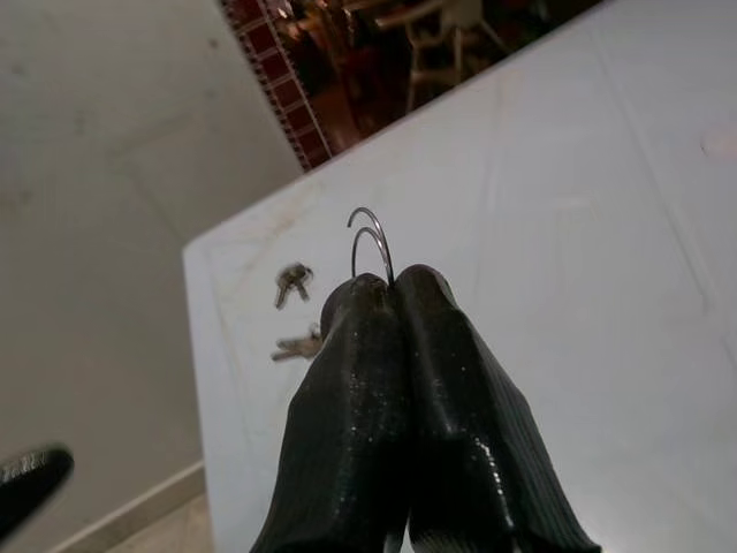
Of the spot at (195, 168) and the spot at (579, 194), is the latter farther from the camera?
[a] Yes
[b] No

b

I'm wondering how far the spot at (591, 271) is from the spot at (195, 168).
[a] 164 cm
[b] 82 cm

b

I want to know how far the spot at (679, 183) is from the camera.
[a] 57 cm
[b] 20 cm
[c] 40 cm
[d] 29 cm

d

Give me the range from the camera to the spot at (101, 169).
[a] 87 cm
[b] 60 cm
[c] 126 cm

a

Would the spot at (286, 441) be farther from the viewpoint than the spot at (591, 271)?
[a] No
[b] Yes

a

